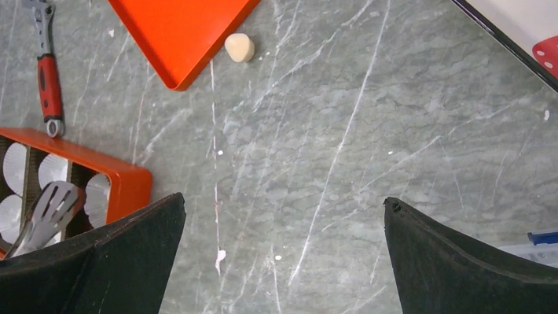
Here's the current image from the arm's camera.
Prompt: How far off are the gripper fingertips from the orange tray at (181, 9)? Answer in a sentence.
Response: The gap between the jaw tips and the orange tray at (181, 9) is about 0.382 metres.

Prompt: Find the left/right offset of the white strawberry-print tray at (553, 9) relative to the tips of the gripper. Answer in a sentence.
Response: The lateral offset of the white strawberry-print tray at (553, 9) from the gripper fingertips is 0.212 metres to the right.

Prompt: How far past the fingertips, in the pointing direction, is the orange box at (130, 177)? Answer in a sentence.
Response: Measured along the approach axis, the fingertips are short of the orange box at (130, 177) by 0.183 metres.

